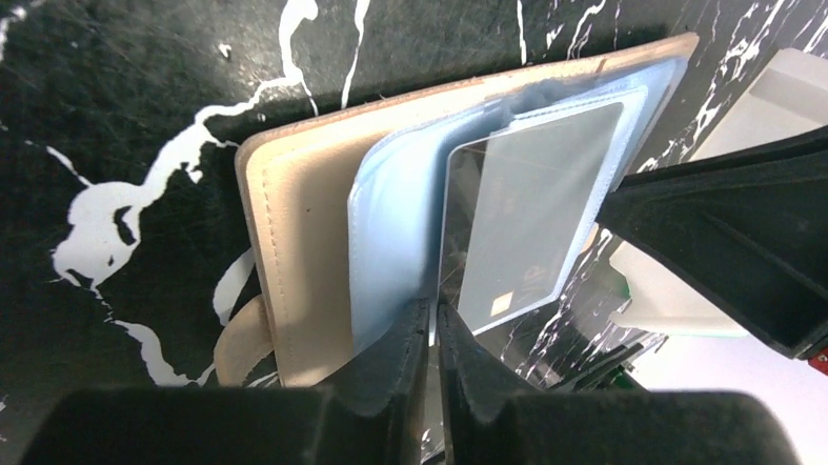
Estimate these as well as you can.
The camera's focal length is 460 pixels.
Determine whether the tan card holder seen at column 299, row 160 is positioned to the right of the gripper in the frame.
no
